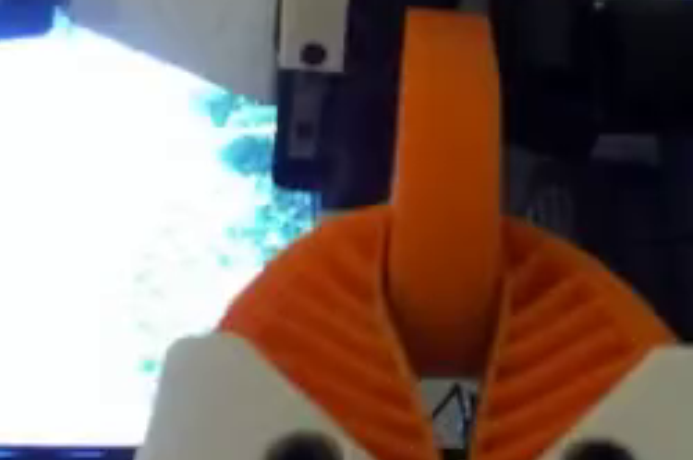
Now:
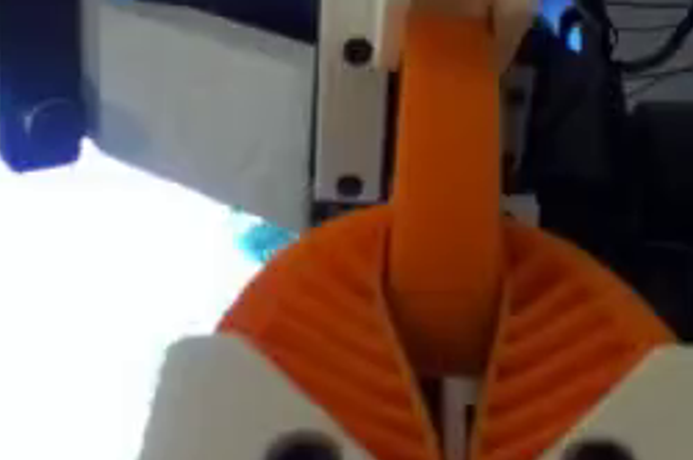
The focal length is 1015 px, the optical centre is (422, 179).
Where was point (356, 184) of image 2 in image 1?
[320, 52]
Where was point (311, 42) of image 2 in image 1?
out of view
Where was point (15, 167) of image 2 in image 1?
out of view
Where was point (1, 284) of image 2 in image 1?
out of view
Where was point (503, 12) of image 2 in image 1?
out of view
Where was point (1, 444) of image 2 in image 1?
out of view
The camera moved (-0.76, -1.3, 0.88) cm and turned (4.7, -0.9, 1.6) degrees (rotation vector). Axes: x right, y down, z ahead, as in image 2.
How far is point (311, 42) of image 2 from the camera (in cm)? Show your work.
Same point in image 1: out of view, so can't triangulate
Depth ≈ 32.9 cm
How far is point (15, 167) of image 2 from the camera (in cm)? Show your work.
Same point in image 1: out of view, so can't triangulate
Depth ≈ 35.2 cm
